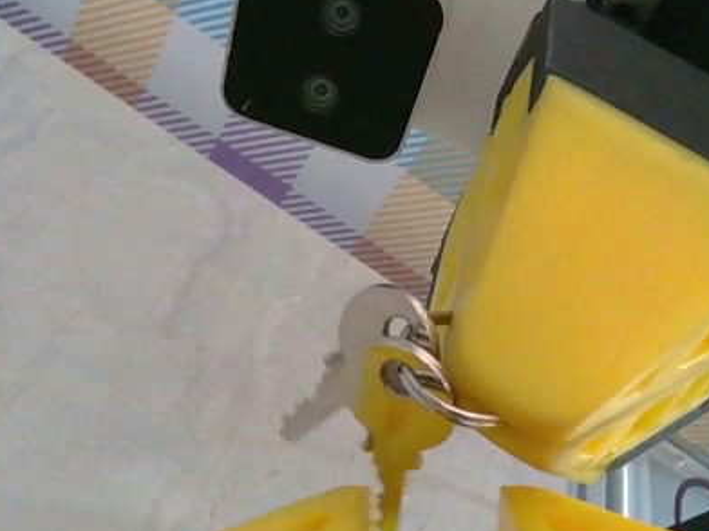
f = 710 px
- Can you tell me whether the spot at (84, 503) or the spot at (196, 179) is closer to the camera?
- The spot at (84, 503)
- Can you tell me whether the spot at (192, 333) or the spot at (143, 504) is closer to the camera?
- The spot at (143, 504)
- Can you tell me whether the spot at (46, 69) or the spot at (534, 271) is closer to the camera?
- The spot at (534, 271)
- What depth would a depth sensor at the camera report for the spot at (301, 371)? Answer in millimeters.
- ~542 millimetres
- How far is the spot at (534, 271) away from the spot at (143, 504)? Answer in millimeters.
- ~391 millimetres
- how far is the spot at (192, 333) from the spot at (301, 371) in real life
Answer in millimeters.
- ~84 millimetres
